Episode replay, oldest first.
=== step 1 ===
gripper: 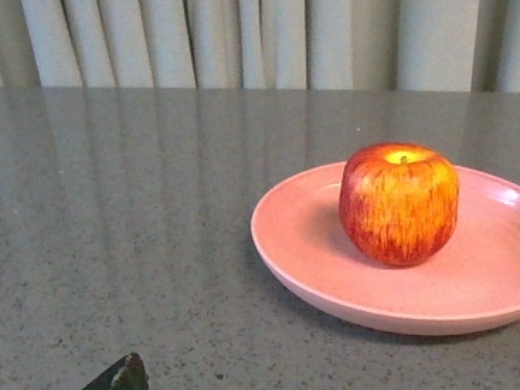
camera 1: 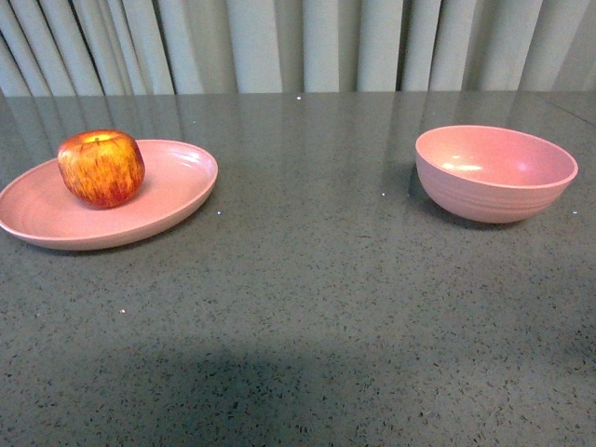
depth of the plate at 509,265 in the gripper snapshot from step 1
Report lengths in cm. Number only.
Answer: 33.9
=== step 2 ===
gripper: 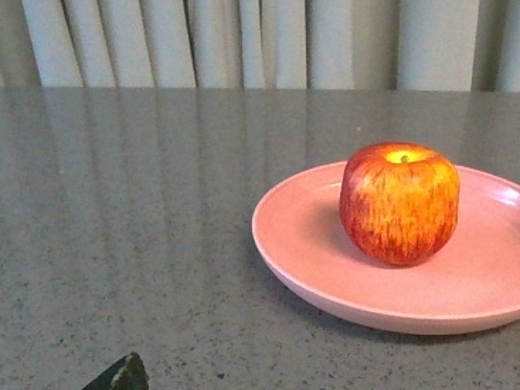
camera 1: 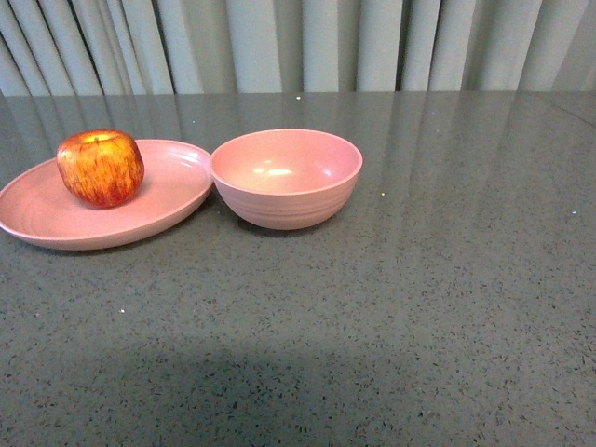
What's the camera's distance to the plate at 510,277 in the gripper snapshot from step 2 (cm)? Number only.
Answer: 32.9
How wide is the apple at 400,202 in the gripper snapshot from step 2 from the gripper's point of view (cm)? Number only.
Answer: 6.6
